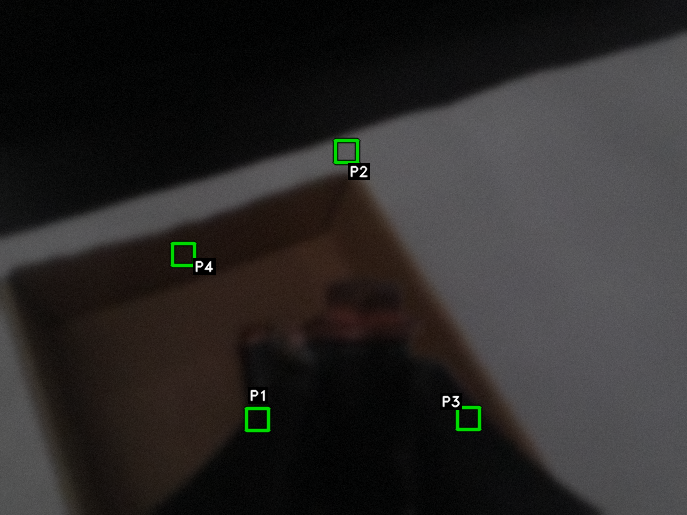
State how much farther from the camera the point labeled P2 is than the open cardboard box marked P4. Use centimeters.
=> 7.6 cm
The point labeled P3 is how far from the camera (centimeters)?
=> 9.1 cm
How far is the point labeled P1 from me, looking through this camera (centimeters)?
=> 9.3 cm
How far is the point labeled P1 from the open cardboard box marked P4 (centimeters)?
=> 18.8 cm
